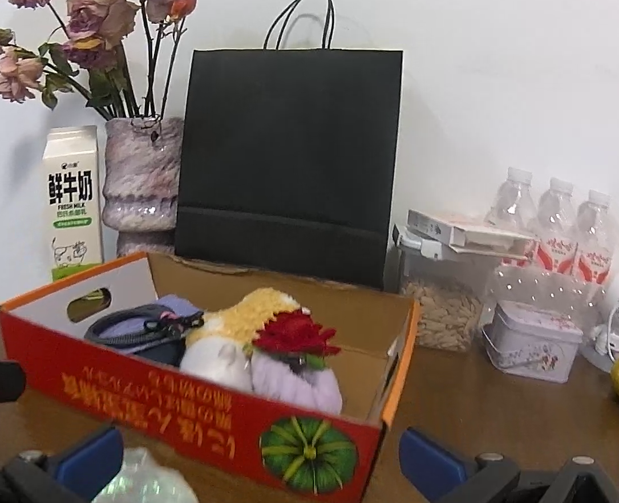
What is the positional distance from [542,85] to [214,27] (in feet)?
1.488

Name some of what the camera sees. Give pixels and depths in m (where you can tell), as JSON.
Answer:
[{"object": "seed jar", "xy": [444, 312], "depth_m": 0.452}, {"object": "grey zip", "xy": [141, 326]}, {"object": "shiny iridescent pouch", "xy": [153, 500], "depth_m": 0.152}, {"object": "yellow-and-white plush toy", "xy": [233, 335], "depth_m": 0.322}, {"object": "tin", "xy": [532, 341], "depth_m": 0.412}, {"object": "red flower", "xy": [295, 338], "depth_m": 0.282}]

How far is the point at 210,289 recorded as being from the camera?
18.77 inches

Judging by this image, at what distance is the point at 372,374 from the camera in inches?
15.46

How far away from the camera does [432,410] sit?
0.339 metres

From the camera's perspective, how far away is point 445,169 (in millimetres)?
532

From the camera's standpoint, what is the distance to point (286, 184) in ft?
1.528

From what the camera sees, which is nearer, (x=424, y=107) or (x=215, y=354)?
(x=215, y=354)

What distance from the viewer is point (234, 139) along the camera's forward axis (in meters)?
0.470

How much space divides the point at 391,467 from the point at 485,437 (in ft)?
0.324

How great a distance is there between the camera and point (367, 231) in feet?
1.472

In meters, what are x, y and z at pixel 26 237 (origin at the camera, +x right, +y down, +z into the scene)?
(-0.540, -0.050, 0.692)

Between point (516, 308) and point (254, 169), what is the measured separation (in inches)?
13.42

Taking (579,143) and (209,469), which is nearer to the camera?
(209,469)

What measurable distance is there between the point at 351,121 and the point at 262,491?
35.6 centimetres

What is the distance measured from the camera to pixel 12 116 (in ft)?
2.116

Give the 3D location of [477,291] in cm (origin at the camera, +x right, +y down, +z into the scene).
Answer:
(18.8, 3.8, 44.6)

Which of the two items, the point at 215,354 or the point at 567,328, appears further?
the point at 567,328
